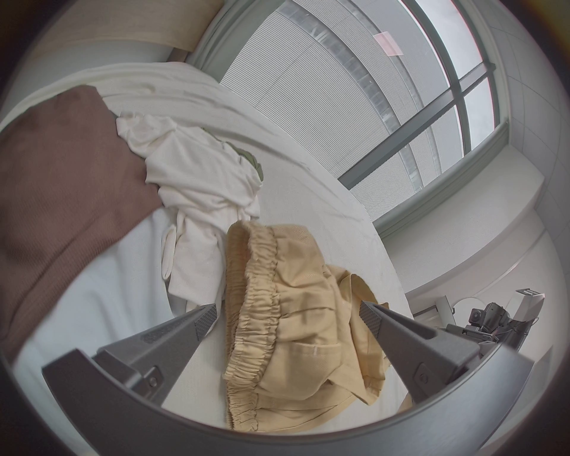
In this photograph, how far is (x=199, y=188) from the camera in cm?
15.5

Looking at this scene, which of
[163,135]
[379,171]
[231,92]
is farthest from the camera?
[379,171]

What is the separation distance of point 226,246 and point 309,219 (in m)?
0.29

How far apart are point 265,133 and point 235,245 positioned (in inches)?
24.03

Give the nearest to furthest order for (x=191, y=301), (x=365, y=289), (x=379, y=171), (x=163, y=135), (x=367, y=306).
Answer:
(x=367, y=306), (x=191, y=301), (x=163, y=135), (x=365, y=289), (x=379, y=171)

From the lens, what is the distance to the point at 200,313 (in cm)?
7.1

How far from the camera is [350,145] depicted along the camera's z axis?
3.874 feet

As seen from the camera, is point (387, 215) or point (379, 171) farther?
point (387, 215)

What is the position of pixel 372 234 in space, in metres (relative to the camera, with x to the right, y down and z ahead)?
(0.625, 0.039, 1.004)

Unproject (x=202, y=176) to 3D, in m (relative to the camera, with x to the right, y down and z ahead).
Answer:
(-0.098, -0.062, 0.165)

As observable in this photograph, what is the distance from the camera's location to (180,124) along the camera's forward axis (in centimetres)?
23.7

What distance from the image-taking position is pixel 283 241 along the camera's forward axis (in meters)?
0.15

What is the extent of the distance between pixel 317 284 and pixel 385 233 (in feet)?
6.68

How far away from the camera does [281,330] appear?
99 millimetres

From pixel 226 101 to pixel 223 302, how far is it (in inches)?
29.07

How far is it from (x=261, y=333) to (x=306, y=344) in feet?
0.11

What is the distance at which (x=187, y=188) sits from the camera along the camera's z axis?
0.482 feet

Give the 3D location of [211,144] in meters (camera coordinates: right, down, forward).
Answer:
(-0.130, -0.149, 0.237)

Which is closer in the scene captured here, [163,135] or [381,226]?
[163,135]

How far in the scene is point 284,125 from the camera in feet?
3.34

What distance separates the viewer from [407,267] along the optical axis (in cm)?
153.5

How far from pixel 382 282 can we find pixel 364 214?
2.651 ft

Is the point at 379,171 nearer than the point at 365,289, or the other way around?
the point at 365,289
